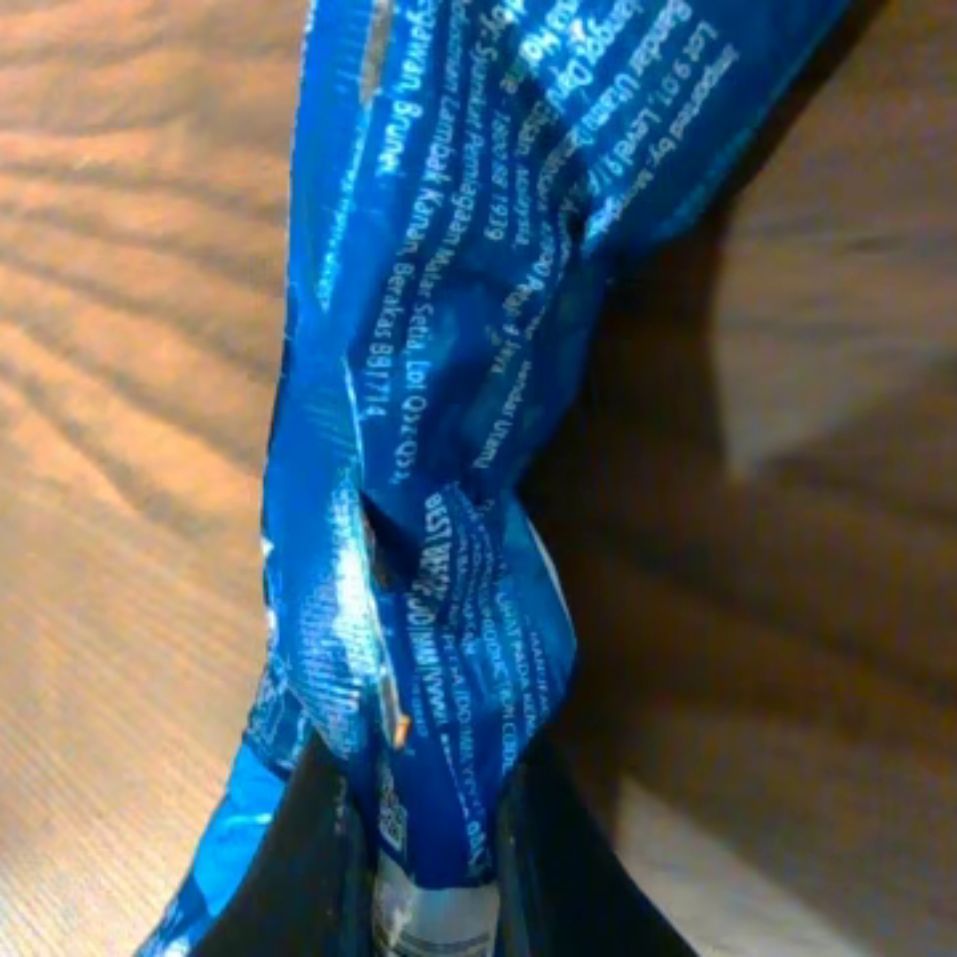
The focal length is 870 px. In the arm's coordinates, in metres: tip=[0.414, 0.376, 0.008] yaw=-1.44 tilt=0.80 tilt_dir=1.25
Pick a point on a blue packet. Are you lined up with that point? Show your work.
Blue packet: at (527, 131)
Spot straight below the gripper: (502, 744)
Offset right in the picture ≈ 0.018 m
Offset up in the picture ≈ 0.065 m
Picture right, in the arm's axes = (cos(yaw), sin(yaw)) = (cos(-1.44), sin(-1.44)) = (0.130, -0.991)
Picture up, in the arm's axes = (-sin(yaw), cos(yaw)) = (0.991, 0.130)
Move = offset right * picture right + offset up * picture up = 0.018 * (0.130, -0.991) + 0.065 * (0.991, 0.130) = (0.067, -0.009) m
Goal = tip + move = (0.414, 0.376) + (0.067, -0.009) = (0.481, 0.367) m
Distance to move = sqrt(0.067^2 + (-0.009)^2) = 0.068 m
Lined up (within 0.02 m)? 0.068 >= 0.02, so no
